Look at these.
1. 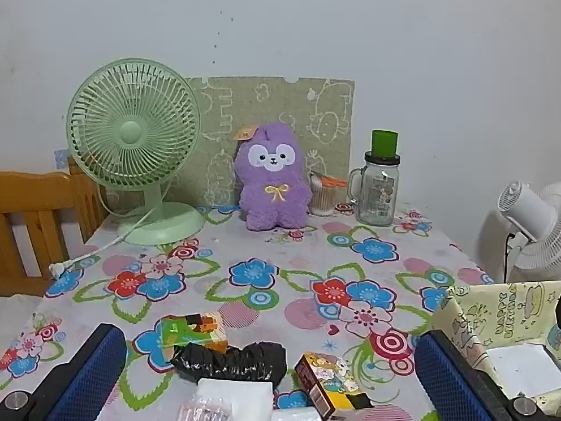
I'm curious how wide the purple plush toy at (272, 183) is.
Close to 5.4 inches.
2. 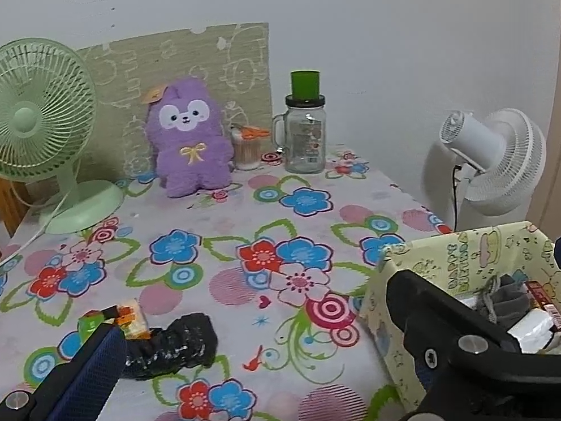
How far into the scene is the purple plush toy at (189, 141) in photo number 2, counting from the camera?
I'd say 22.5 inches.
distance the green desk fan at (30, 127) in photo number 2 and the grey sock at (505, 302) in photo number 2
Close to 23.5 inches.
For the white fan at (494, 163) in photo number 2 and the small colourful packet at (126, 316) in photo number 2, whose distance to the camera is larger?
I think the white fan.
